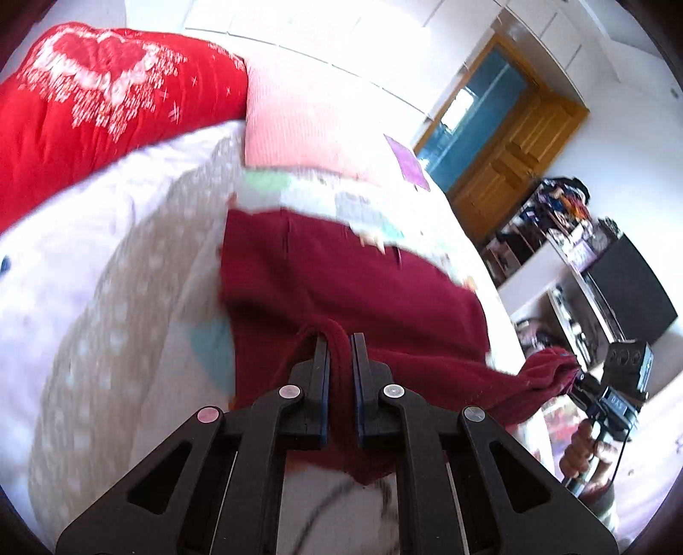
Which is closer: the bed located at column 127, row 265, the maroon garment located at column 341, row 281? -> Pretty sure it's the bed.
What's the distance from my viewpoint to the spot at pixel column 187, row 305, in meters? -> About 0.224 meters.
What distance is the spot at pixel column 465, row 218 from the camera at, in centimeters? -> Around 268.9 centimeters.
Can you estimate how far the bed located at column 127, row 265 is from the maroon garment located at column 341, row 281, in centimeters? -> roughly 24.4 centimeters
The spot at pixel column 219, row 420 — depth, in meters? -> Depth: 0.061 meters.
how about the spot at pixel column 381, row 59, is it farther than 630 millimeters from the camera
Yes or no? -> Yes.
